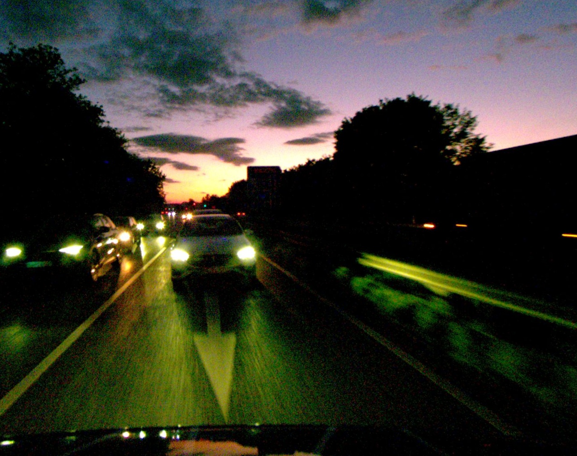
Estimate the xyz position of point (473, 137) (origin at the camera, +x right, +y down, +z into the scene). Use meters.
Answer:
(15.18, -7.81, 39.31)

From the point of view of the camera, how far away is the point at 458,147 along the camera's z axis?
35834 mm

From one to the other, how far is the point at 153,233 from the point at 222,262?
21221 mm

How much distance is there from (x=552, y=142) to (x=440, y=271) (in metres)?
12.3

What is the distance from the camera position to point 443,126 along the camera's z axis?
39.2 metres

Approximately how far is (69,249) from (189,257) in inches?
102

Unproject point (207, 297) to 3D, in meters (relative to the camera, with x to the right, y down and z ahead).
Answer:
(-1.56, 1.32, 7.61)

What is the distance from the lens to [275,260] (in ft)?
42.9

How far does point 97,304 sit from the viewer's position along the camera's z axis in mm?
6928

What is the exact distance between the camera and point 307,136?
47.3 ft

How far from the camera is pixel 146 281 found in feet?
30.8

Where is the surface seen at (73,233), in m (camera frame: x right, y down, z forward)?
(-5.98, 0.15, 10.38)

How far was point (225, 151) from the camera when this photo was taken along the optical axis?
30088 mm

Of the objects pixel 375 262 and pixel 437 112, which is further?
pixel 437 112

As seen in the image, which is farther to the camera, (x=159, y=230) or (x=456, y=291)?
(x=159, y=230)

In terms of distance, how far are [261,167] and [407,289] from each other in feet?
82.6

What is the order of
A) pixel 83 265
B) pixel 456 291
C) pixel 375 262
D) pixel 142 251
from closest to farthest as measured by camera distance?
1. pixel 456 291
2. pixel 375 262
3. pixel 83 265
4. pixel 142 251

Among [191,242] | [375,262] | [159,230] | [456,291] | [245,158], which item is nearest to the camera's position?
[456,291]

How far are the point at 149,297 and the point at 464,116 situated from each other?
117 ft

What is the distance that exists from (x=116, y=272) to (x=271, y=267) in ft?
14.5

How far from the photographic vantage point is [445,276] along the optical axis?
5696 mm

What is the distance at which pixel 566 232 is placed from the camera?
1585 cm

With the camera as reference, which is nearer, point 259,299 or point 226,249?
point 259,299
